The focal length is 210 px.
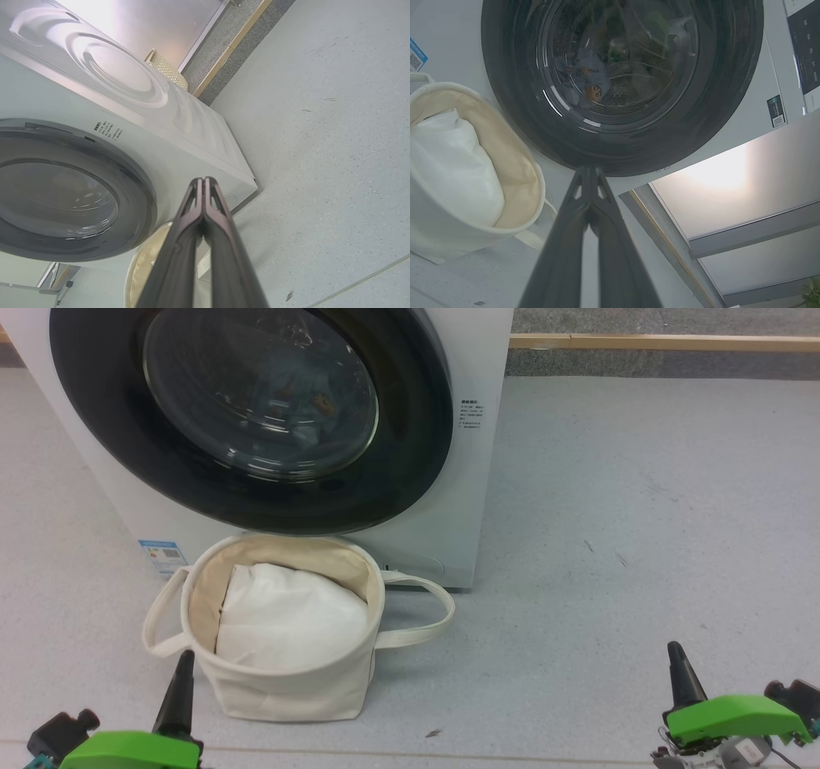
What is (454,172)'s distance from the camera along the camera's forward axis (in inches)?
16.93

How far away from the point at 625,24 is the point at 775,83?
0.31 meters

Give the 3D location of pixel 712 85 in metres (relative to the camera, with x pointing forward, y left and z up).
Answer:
(0.401, -0.181, 0.127)

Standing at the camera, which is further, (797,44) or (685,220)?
(685,220)

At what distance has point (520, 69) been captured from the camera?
39.7 centimetres

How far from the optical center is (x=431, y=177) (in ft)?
1.25

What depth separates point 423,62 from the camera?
1.387 feet

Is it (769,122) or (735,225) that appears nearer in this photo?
(769,122)

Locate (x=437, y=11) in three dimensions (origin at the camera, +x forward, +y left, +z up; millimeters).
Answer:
(369, 359, 290)

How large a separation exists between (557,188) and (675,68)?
433 mm

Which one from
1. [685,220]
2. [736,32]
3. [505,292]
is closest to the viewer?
[736,32]

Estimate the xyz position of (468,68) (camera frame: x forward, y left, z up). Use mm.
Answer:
(424, 326, 190)

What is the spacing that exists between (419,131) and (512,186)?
23.5cm

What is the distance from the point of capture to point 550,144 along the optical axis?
471 mm

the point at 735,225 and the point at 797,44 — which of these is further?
the point at 735,225

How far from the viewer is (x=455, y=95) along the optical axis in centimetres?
41.1

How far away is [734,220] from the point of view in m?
2.09

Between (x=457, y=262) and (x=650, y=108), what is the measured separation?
0.56m

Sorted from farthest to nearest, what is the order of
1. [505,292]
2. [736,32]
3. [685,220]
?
[685,220]
[505,292]
[736,32]

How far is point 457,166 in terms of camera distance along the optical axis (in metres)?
0.44

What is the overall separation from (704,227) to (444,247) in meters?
2.24

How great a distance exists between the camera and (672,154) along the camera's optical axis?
46.7cm

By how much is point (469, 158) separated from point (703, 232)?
229.4 cm
